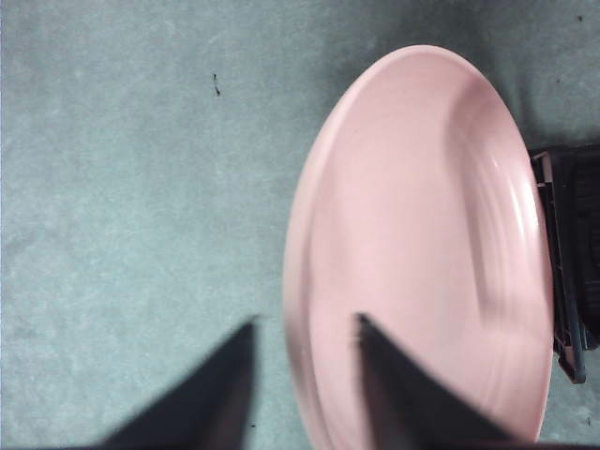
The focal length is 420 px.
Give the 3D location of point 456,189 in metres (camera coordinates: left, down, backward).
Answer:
(-0.078, -0.019, -0.224)

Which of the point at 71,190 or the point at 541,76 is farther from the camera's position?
the point at 71,190

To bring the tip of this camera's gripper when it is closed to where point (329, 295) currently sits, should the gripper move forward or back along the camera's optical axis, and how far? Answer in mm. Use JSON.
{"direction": "forward", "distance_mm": 22}

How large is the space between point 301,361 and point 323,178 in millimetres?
55

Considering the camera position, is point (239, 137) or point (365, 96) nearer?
point (365, 96)

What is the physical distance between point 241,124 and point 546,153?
0.197m

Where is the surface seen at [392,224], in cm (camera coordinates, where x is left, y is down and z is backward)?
(-3.7, 0.0, -18.6)

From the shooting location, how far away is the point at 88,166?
1.131 ft

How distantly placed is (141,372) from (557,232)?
31.0cm

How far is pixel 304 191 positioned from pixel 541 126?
203mm

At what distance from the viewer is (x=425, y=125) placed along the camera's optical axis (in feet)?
0.646

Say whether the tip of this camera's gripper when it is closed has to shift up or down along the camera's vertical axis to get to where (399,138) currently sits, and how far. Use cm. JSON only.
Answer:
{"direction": "up", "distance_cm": 6.8}

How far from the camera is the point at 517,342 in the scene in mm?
234

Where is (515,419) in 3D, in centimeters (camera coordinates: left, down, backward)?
(-10.7, 10.0, -22.1)

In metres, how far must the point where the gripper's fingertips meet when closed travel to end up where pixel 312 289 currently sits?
0.014

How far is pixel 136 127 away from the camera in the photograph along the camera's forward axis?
1.089 feet

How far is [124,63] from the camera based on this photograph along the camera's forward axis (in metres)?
0.332

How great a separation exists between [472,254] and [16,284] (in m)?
0.369

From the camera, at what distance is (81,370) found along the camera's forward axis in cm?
35.4

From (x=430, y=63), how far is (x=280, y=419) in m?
0.259

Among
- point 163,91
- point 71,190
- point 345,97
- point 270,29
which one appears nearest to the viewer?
point 345,97

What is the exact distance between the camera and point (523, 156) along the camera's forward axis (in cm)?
22.6

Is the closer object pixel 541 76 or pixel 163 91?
pixel 541 76

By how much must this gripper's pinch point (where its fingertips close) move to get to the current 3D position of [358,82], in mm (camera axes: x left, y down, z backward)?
(-17, -78, -22)

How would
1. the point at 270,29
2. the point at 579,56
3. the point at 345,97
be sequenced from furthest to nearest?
the point at 270,29 → the point at 579,56 → the point at 345,97

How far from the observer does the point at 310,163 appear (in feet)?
0.421

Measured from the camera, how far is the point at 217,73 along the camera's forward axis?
1.026 ft
